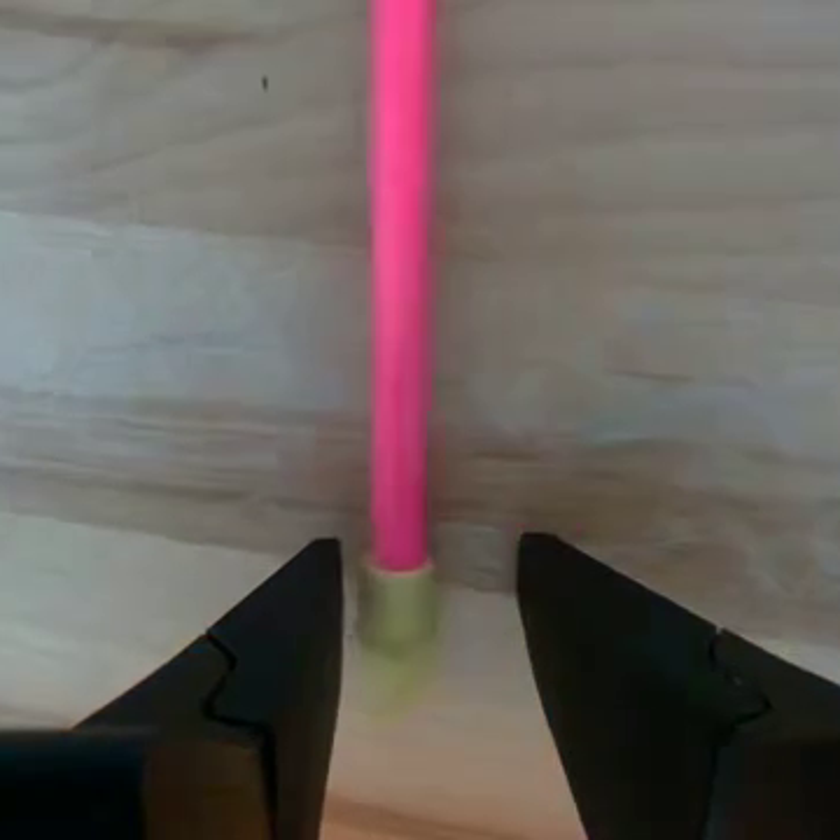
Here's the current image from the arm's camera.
relative position of the pink pencil at 400,281 wrt fingertips in gripper coords
[A] left: 0.5 cm, down: 4.0 cm, back: 0.1 cm [B] left: 0.5 cm, up: 4.0 cm, back: 0.1 cm
B
